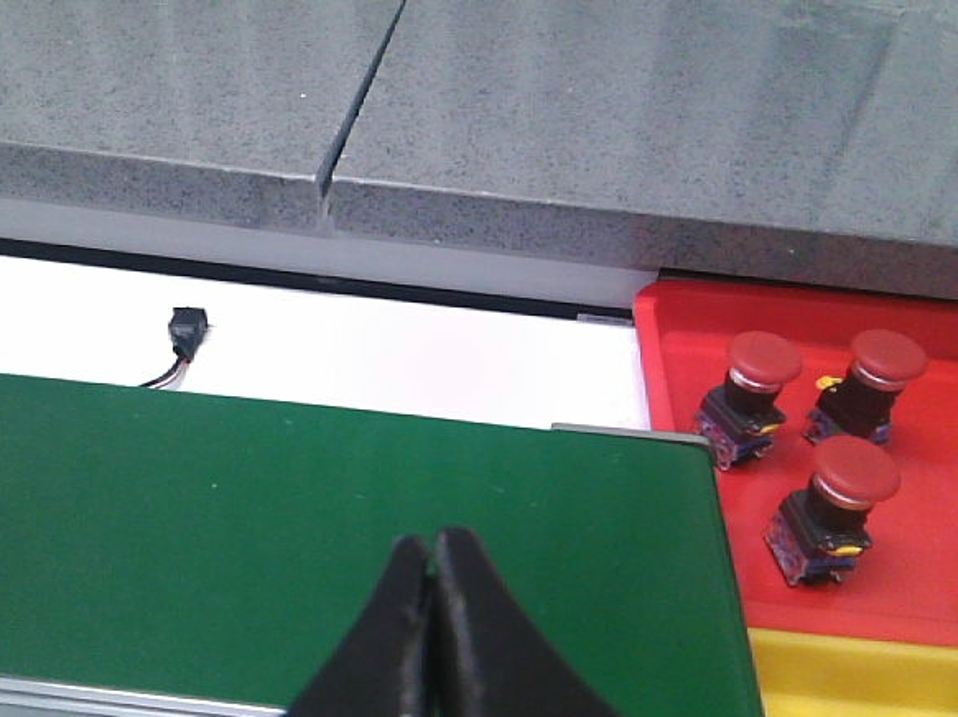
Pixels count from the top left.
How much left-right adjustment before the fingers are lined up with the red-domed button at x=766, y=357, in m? Roughly 0.172 metres to the right.
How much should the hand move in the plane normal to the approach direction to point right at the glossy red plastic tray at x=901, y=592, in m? Move 0.234 metres to the right and 0.176 metres down.
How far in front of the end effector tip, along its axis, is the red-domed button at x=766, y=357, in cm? Approx. 30.4 centimetres.
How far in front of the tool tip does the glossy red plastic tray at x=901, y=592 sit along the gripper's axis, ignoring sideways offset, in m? It's 0.251 metres.
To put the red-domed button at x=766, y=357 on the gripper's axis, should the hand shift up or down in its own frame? In the tool frame, pointing straight at the red-domed button at x=766, y=357 requires the gripper to move down.
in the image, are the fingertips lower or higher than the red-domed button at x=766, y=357 The fingertips are lower in the image.
